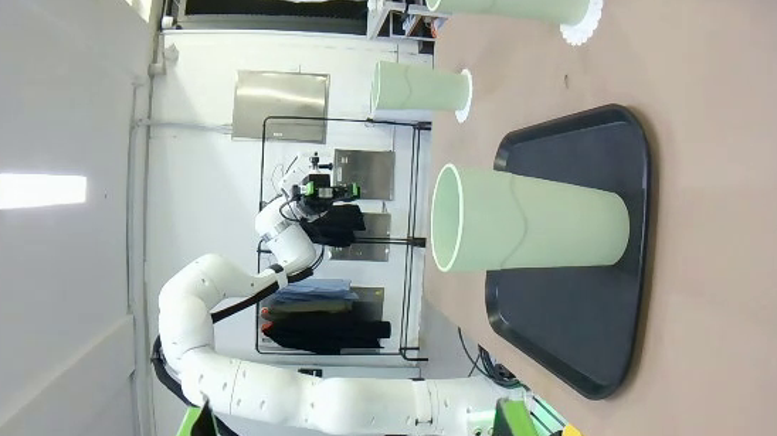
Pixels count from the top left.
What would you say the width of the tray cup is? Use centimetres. My estimate is 7.3 cm.
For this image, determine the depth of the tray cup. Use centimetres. Approximately 37.6 cm.
